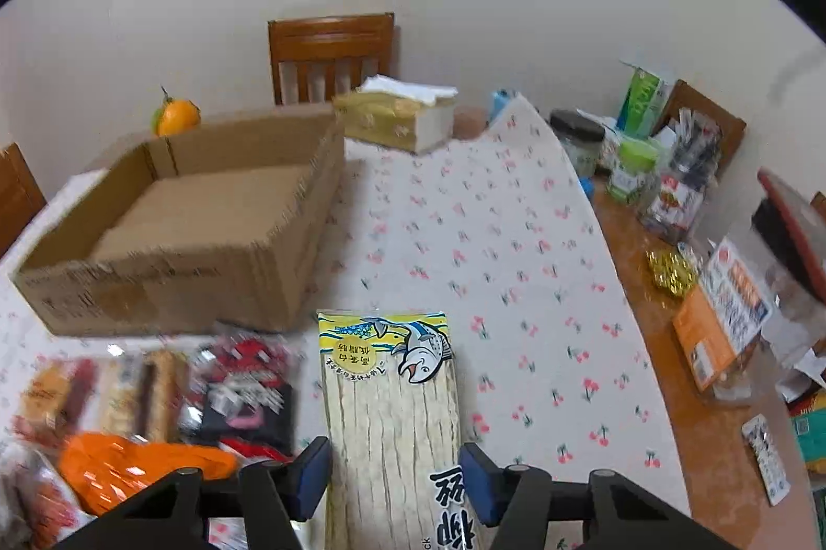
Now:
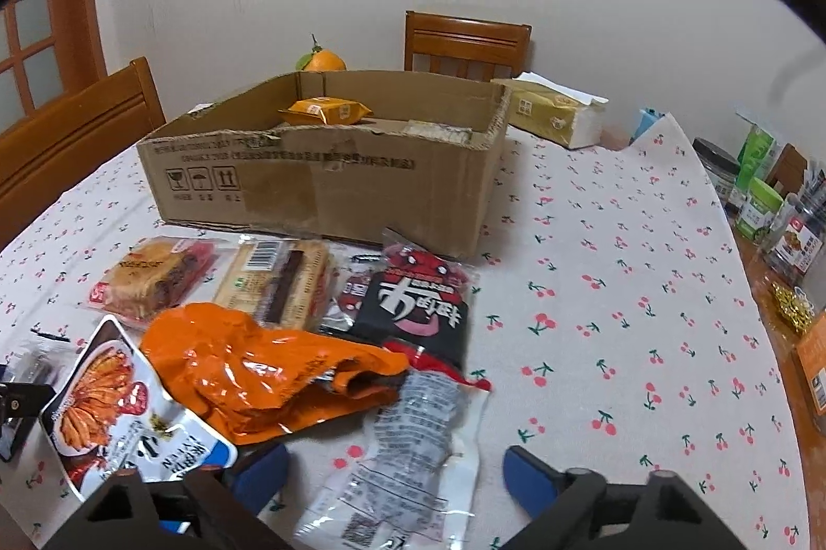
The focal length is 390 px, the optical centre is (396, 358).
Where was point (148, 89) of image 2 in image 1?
[24, 176]
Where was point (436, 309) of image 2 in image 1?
[259, 400]
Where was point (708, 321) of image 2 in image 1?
[556, 322]
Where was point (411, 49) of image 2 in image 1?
[277, 60]
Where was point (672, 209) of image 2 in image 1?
[527, 196]
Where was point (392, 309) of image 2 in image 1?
[221, 410]
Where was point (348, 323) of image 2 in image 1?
[198, 423]
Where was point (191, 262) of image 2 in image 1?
[77, 384]
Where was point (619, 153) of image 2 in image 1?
[474, 142]
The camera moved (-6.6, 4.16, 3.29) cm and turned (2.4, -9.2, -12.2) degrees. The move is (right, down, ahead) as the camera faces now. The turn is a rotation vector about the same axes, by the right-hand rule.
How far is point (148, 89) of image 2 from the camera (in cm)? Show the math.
In image 1: (24, 176)
Lens distortion: too large to triangulate
Depth ~ 43.8 cm
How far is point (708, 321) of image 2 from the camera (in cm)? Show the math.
In image 1: (556, 322)
Lens distortion: too large to triangulate
Depth ~ 21.5 cm
